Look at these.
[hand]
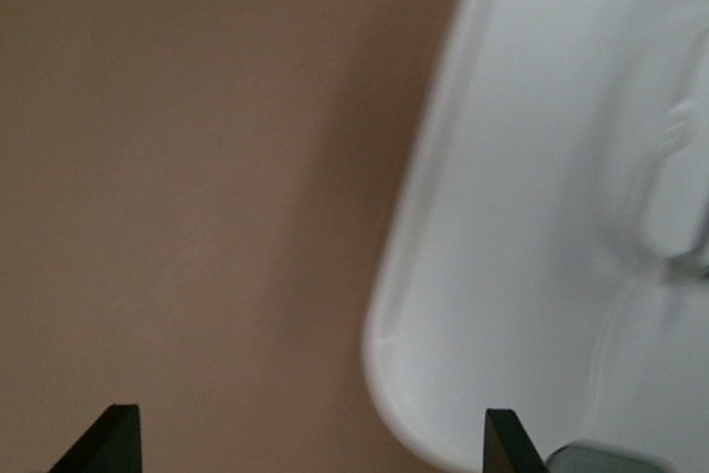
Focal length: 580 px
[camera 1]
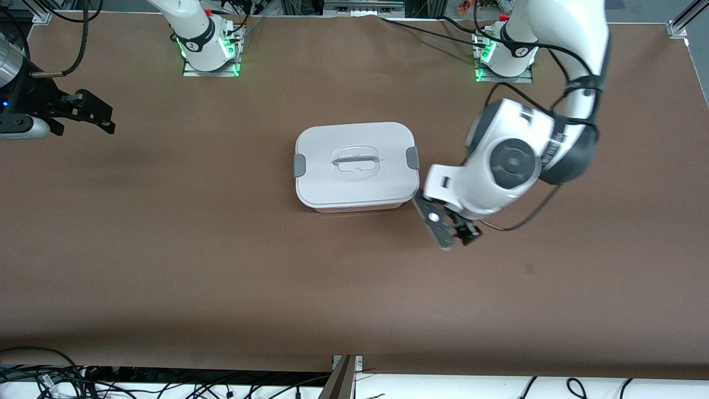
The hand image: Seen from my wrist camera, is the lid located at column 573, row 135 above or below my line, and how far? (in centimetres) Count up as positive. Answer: 8.3
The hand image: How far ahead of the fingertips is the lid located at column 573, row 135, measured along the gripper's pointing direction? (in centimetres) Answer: 8.8
